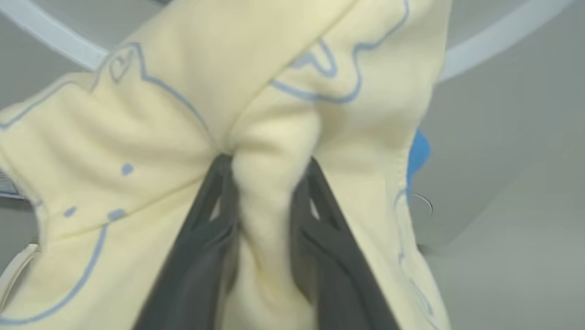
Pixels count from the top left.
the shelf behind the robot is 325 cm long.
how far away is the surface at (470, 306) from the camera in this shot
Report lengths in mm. 559 mm
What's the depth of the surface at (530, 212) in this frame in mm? 656 mm
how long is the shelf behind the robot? the shelf is 325 cm long.
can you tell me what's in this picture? a gripper with dark fingers is pinching a pale yellow cloth with blue line drawings on it, above a greyish surface with a pale curved band behind.
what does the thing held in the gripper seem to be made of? it looks like soft fabric.
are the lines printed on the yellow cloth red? no, they're blue.
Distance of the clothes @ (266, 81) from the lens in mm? 95 mm
